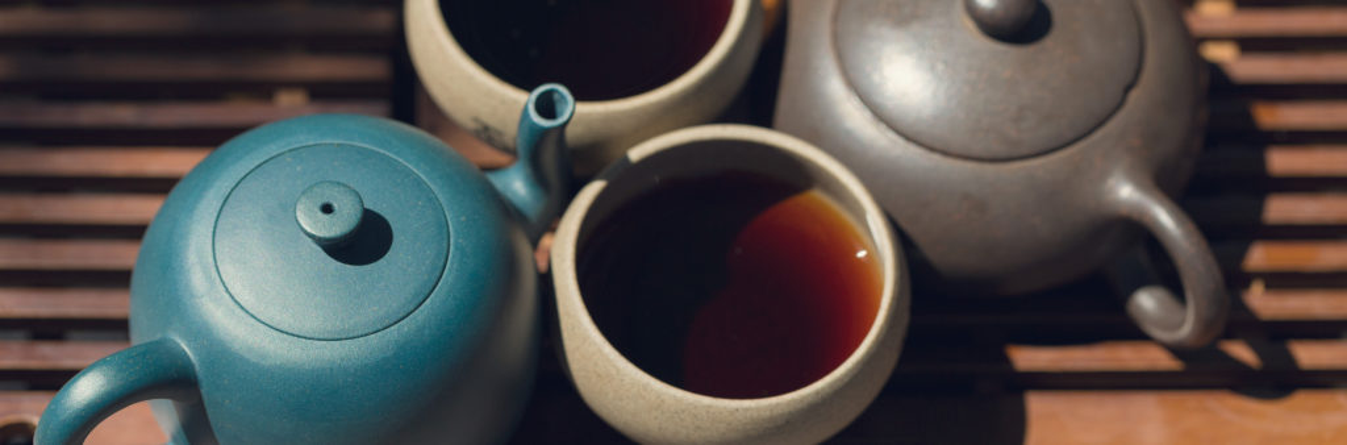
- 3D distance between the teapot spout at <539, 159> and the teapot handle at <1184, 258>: 14.2 cm
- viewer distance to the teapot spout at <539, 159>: 36.7 cm
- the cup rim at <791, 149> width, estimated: 7.5 cm
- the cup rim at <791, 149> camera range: 37.6 cm
